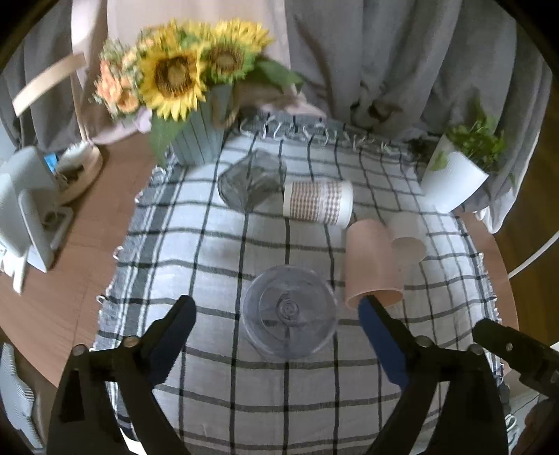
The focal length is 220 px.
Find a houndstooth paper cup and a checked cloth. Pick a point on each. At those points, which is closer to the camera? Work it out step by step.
Houndstooth paper cup: at (325, 203), depth ≈ 28.0 cm
Checked cloth: at (224, 398), depth ≈ 18.1 cm
Compare the depths: 18.1 < 28.0
Closer: checked cloth
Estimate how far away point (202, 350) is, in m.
0.209
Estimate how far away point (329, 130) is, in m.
0.441
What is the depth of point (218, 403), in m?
0.177
